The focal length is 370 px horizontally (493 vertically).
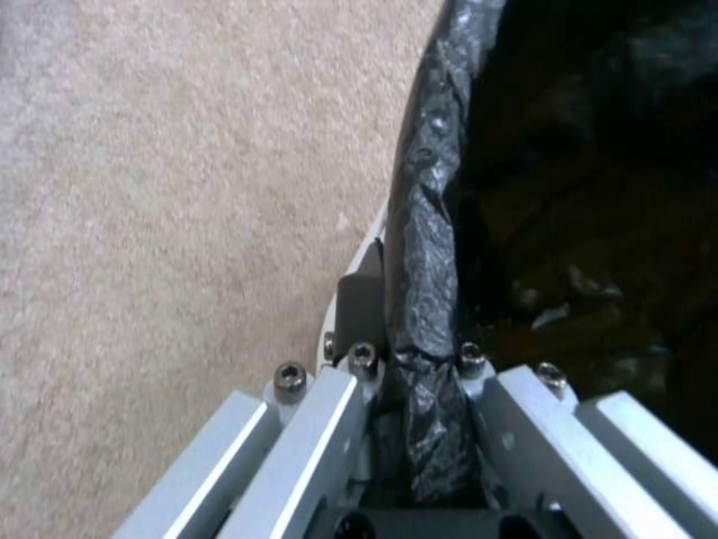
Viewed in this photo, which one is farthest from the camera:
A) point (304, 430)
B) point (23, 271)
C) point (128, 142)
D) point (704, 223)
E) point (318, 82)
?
point (318, 82)

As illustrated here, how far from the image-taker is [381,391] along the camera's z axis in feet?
0.28

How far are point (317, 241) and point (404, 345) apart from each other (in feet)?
0.88

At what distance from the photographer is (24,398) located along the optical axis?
9.73 inches

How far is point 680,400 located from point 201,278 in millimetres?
323

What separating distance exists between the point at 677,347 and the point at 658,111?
9.6 cm

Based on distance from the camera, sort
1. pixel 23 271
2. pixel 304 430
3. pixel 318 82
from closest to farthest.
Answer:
pixel 304 430 → pixel 23 271 → pixel 318 82

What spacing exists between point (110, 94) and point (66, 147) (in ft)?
0.16

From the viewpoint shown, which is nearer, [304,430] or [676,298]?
[304,430]

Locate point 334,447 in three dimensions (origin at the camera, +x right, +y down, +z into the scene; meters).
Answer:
(-0.004, 0.026, 0.071)

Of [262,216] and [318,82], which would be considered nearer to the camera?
[262,216]

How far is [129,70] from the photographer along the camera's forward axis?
319 mm

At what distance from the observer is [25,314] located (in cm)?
25.7

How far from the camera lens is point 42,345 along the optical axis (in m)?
0.26

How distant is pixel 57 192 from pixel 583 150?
0.37m

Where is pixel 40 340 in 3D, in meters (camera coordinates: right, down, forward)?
(-0.225, 0.038, 0.257)

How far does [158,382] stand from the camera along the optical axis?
0.908ft

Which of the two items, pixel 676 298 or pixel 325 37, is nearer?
pixel 676 298

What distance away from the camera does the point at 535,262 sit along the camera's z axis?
0.717 feet

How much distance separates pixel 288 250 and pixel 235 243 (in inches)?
1.79

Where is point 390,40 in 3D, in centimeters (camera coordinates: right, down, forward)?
(3.9, -20.2, 42.8)

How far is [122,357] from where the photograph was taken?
27.2 centimetres

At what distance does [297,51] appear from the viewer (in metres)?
0.38
